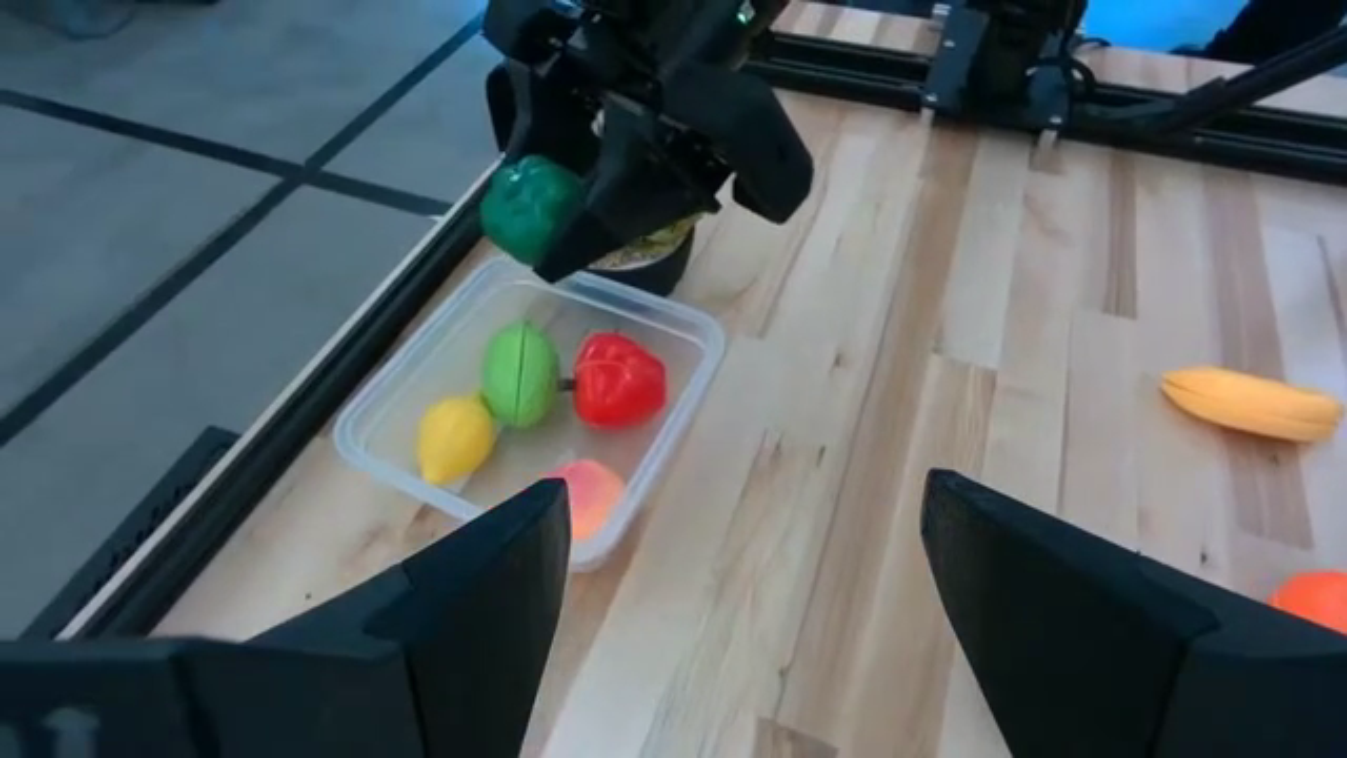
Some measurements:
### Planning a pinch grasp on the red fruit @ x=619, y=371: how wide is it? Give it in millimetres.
Somewhere near 52 mm.

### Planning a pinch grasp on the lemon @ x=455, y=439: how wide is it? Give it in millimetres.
Somewhere near 42 mm.

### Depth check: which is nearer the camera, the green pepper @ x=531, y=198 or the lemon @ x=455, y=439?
The green pepper, by the look of it.

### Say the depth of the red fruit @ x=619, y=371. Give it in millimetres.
I'd estimate 398 mm.

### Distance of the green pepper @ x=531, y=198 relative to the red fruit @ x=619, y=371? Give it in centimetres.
13.7 cm or so.

